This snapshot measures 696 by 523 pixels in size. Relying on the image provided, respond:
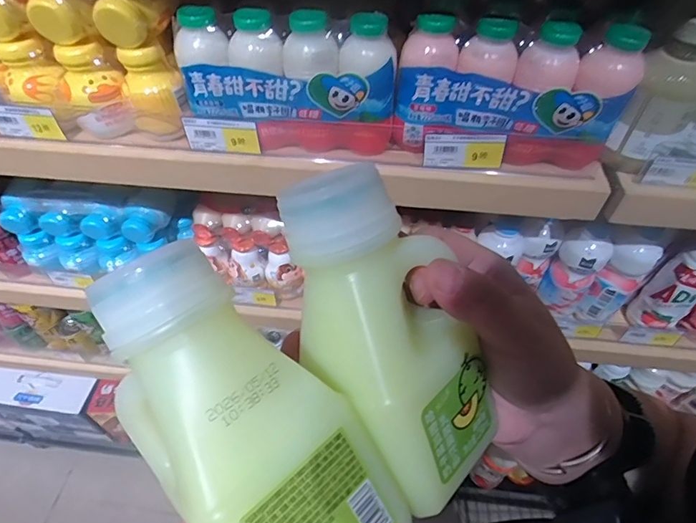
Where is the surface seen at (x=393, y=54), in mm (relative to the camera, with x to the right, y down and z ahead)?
(40, -181, 382)

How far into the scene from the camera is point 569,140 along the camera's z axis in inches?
16.32

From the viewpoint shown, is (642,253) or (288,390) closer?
(288,390)

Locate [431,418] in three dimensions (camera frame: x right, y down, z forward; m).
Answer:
(0.030, 0.056, 0.151)

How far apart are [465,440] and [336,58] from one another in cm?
34.7

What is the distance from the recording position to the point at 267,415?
132mm

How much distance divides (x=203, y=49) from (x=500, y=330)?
38.1 centimetres

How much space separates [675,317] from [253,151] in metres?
0.643

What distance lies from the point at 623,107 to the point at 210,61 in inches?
14.80

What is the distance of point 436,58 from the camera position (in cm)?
38.3

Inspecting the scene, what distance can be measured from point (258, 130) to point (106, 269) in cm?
41.2

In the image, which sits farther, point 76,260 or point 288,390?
point 76,260

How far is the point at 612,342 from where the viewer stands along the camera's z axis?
0.663 m

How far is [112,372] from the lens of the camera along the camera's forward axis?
0.969 metres

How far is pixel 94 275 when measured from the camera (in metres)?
0.706

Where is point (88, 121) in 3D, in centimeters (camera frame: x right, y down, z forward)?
(-27.3, -14.7, 46.5)

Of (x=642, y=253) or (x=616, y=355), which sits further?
(x=616, y=355)

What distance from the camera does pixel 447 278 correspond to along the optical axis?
0.482 ft

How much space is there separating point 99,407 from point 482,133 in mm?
1116

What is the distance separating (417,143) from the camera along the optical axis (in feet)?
1.457

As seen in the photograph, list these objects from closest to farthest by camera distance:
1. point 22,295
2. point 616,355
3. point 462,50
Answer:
point 462,50
point 616,355
point 22,295

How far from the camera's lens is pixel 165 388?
0.136 meters

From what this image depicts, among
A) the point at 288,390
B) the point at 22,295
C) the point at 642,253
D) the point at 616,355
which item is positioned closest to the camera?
the point at 288,390
